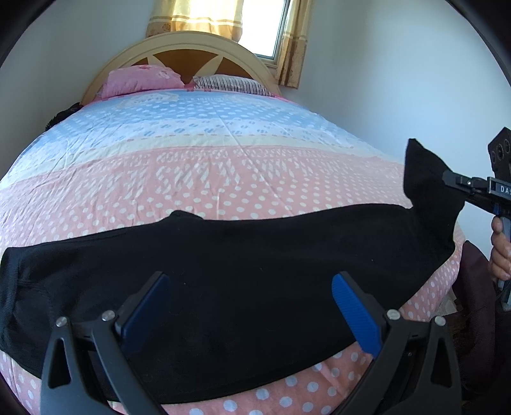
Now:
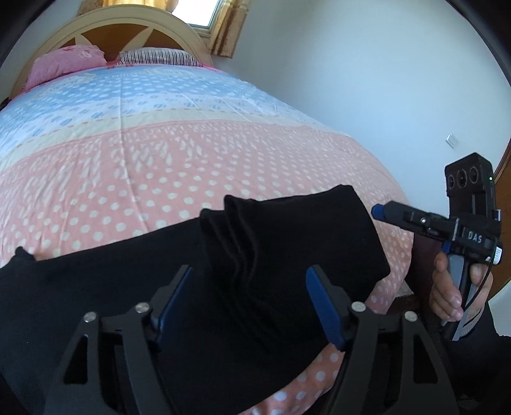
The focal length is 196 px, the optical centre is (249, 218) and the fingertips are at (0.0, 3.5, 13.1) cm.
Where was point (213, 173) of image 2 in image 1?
[326, 186]
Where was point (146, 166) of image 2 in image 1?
[276, 175]
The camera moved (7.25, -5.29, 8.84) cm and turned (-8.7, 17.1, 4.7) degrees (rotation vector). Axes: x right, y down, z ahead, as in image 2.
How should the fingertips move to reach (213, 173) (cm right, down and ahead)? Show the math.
In image 1: (326, 186)
Lens distortion: too large to triangulate
Depth: about 23.6 cm
Right of the camera: about -4.5 cm
Down from the camera: about -5.6 cm
Offset = (right, down, depth) - fingertips = (-4.5, -5.6, 23.6) - (0.0, 3.5, 13.1) = (-4.5, -9.1, 10.5) cm
Between the fingers? no
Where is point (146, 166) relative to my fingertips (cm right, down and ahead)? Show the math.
In image 1: (276, 175)
Lens distortion: too large to triangulate
Depth: about 21.7 cm
Right of the camera: about -13.0 cm
Down from the camera: about -6.6 cm
Offset = (right, down, depth) - fingertips = (-13.0, -6.6, 21.7) - (0.0, 3.5, 13.1) = (-13.0, -10.1, 8.6) cm
Between the fingers? no
